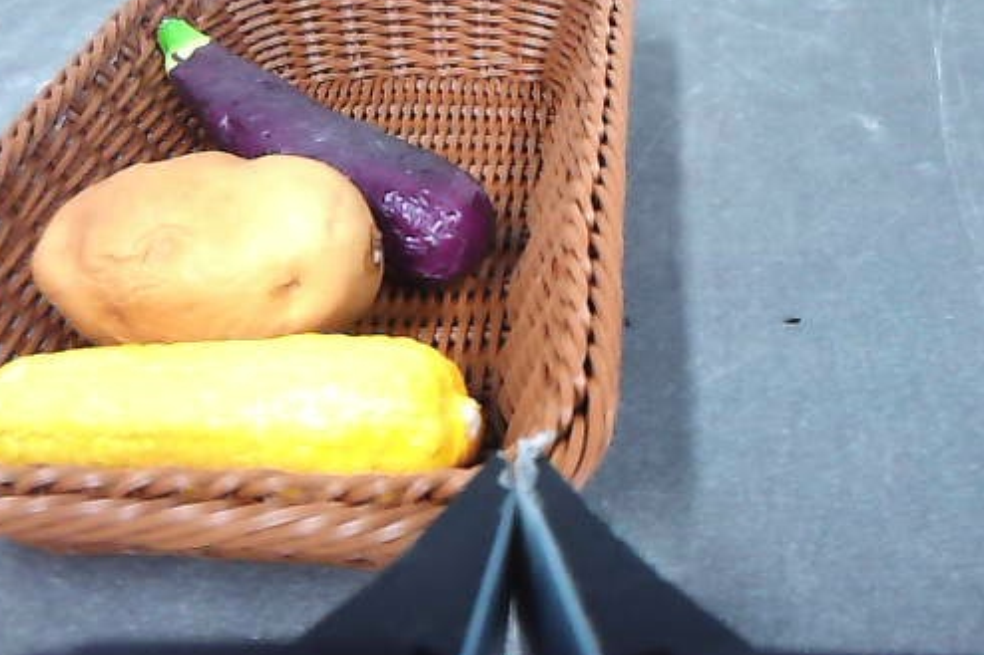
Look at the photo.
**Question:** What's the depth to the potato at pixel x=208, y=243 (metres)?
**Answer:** 0.227 metres.

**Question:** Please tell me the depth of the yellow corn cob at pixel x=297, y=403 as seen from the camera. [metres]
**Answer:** 0.206 metres.

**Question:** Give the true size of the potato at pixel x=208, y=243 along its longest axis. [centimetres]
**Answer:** 9.1 centimetres.

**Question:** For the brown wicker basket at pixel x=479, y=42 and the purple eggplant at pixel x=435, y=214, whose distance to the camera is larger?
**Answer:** The brown wicker basket.

